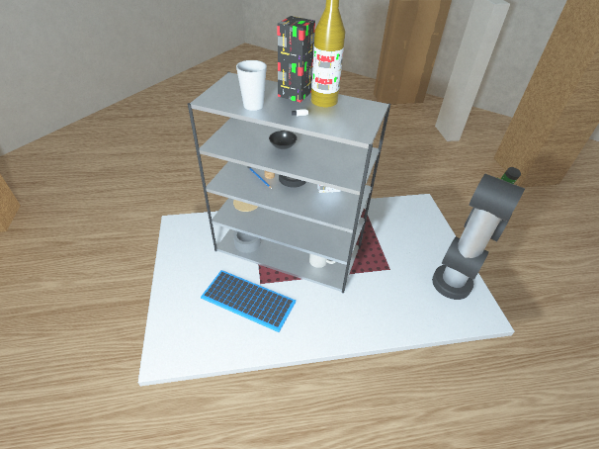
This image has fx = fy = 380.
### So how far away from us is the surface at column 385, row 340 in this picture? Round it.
Depth: 1.2 meters.

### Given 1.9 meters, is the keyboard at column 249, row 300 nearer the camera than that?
Yes

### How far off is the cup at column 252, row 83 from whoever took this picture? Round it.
The camera is 1.0 meters from the cup at column 252, row 83.

